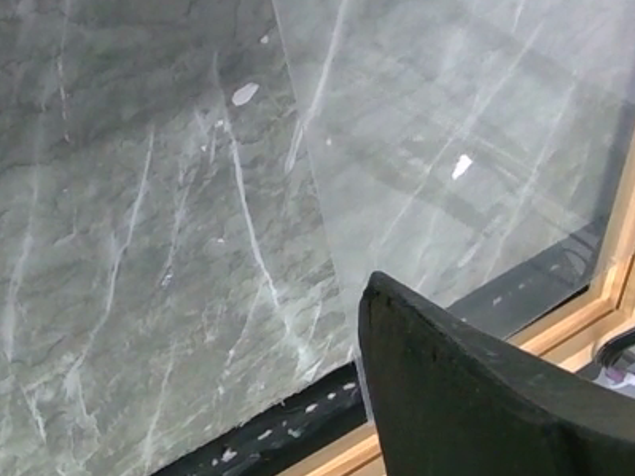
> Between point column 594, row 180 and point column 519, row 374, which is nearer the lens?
point column 519, row 374
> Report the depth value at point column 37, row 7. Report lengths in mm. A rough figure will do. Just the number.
138
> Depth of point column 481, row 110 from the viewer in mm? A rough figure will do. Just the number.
255
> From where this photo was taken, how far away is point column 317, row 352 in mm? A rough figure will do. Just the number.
270
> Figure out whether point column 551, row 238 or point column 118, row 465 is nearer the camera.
point column 118, row 465
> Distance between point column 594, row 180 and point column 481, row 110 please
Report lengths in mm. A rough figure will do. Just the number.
104
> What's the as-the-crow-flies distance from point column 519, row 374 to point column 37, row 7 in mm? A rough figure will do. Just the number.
117
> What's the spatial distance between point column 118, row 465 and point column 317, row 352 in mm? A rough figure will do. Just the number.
85
